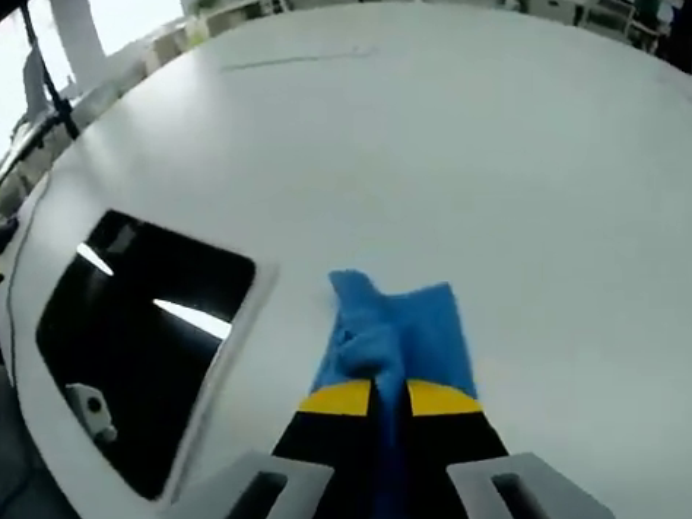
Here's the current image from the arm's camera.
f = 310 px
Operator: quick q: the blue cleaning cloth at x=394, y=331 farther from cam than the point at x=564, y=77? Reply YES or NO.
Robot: NO
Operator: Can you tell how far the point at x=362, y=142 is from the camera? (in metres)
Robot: about 0.233 m
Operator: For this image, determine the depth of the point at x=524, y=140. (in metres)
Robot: about 0.211 m
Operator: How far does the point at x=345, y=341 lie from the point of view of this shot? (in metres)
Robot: about 0.119 m
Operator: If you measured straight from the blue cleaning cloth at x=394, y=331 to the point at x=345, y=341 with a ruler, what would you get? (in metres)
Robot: about 0.021 m
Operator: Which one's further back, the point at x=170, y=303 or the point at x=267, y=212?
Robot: the point at x=267, y=212
